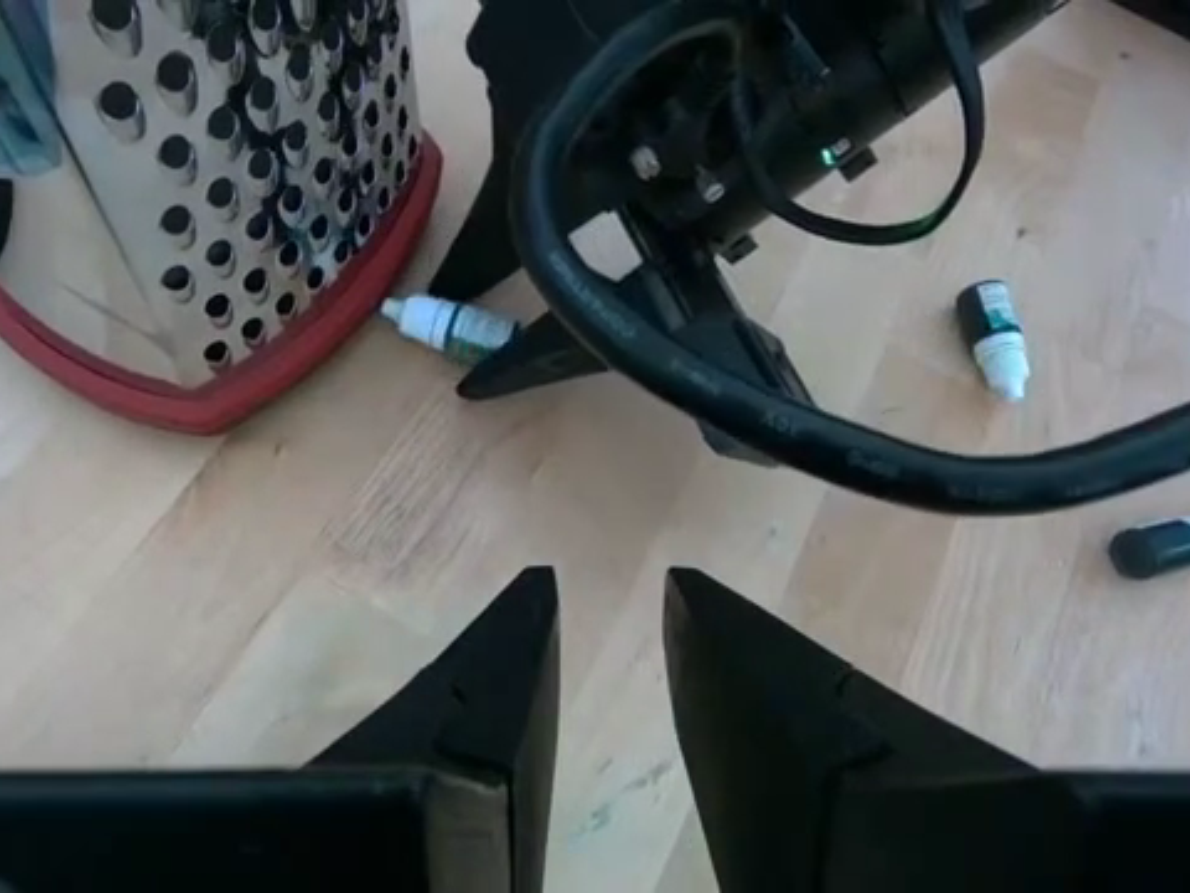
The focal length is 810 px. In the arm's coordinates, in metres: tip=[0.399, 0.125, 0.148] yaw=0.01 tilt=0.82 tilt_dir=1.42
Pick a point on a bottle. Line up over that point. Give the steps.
Bottle: pixel (437, 323)
Spot straight below the gripper: (487, 734)
Gap right in the picture ≈ -0.024 m
Gap up in the picture ≈ 0.133 m
Picture right, in the arm's axes = (cos(yaw), sin(yaw)) = (cos(0.01), sin(0.01)) = (1.000, 0.010)
Picture up, in the arm's axes = (-sin(yaw), cos(yaw)) = (-0.010, 1.000)
Move = gap right × picture right + gap up × picture up = -0.024 × (1.000, 0.010) + 0.133 × (-0.010, 1.000) = (-0.025, 0.133) m
New position = tip + move = (0.399, 0.125) + (-0.025, 0.133) = (0.374, 0.258) m
Length of the move = √((-0.025)² + 0.133²) = 0.135 m
Lined up before moving (within 0.02 m)? 0.135 ≥ 0.02, so no
